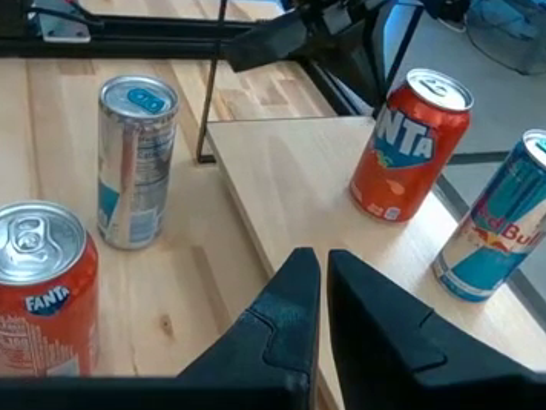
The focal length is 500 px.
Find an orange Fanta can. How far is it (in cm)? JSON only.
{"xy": [407, 148], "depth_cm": 39.5}
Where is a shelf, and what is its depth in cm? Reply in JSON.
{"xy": [289, 169], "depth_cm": 46.2}
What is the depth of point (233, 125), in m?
0.490
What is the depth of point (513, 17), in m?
3.591
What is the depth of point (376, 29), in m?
0.373
